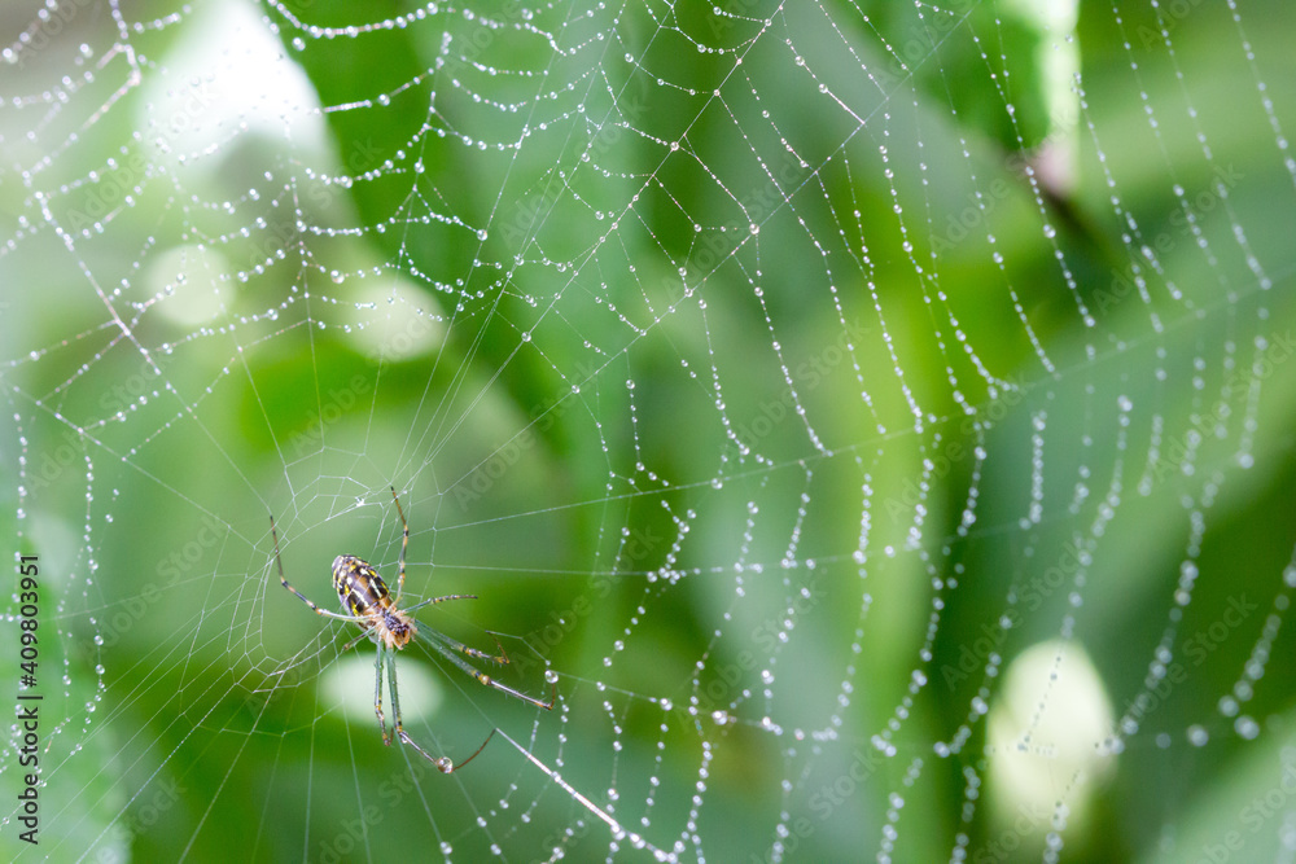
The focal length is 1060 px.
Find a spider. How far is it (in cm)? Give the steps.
Pixel: (399, 635)
Edges: (272, 516), (493, 736)
Span in the image = √((493 - 272)² + (736 - 516)²) = 312 px
Physical span ≈ 2.2 cm
Depth = focal length · physical span / span in the image = 1060 · 2.2 / 312 = 7.5 cm
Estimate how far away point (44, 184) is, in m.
0.078
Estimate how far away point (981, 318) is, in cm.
6.5
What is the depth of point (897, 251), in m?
0.066
